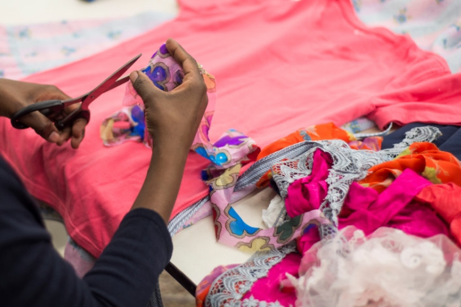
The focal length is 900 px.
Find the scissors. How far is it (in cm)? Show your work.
Position in the image: (82, 99)
Endpoints: (14, 127), (141, 54)
Span in the image = √((141 − 14)² + (127 − 54)²) = 146 px
True span ≈ 20.3 cm
Depth = focal length × true span ÷ span in the image = 900 × 20.3 ÷ 146 = 125.1 cm
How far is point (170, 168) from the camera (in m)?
1.081
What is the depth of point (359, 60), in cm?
144.4
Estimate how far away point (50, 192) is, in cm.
132.6
